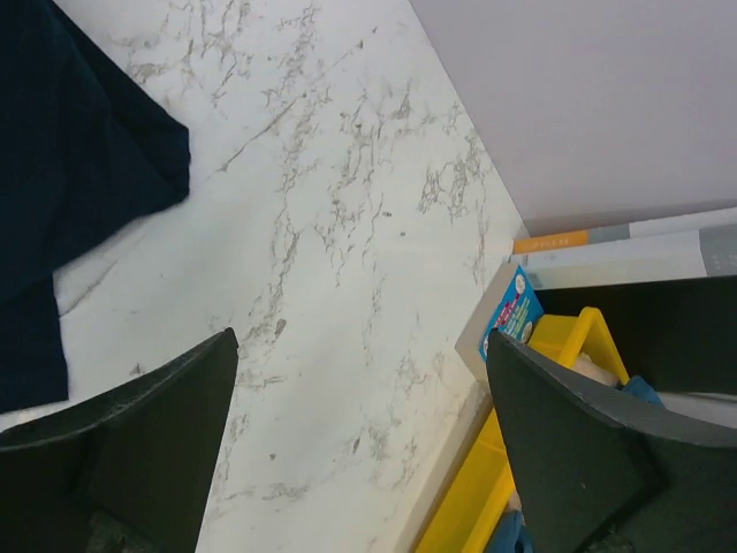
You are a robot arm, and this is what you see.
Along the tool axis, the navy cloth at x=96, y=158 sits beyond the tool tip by 12.8 cm.
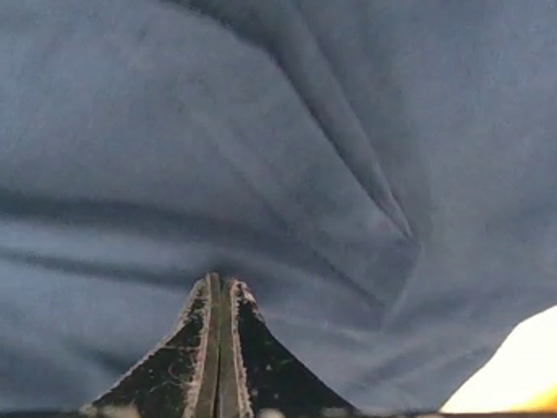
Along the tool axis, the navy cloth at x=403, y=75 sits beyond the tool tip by 4.2 cm.
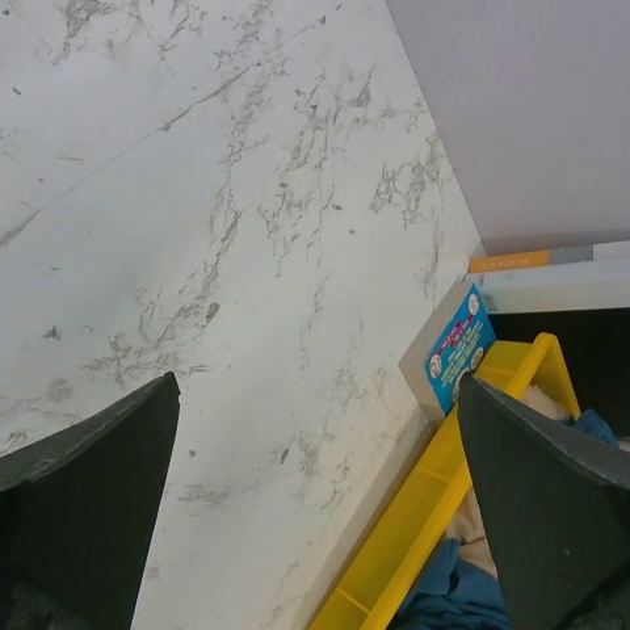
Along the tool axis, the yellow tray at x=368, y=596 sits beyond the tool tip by 1.1 cm.
